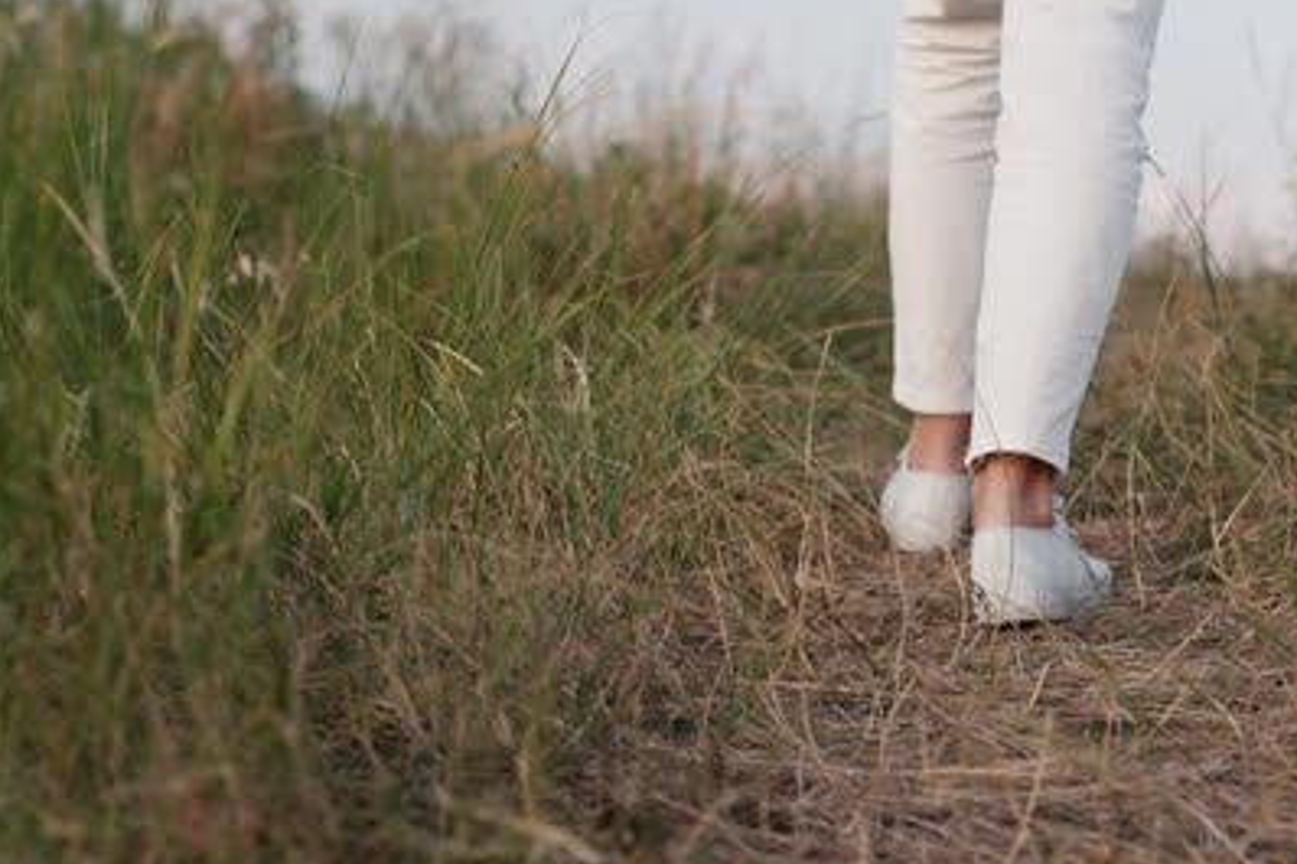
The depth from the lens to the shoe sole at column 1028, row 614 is 2.303 m.
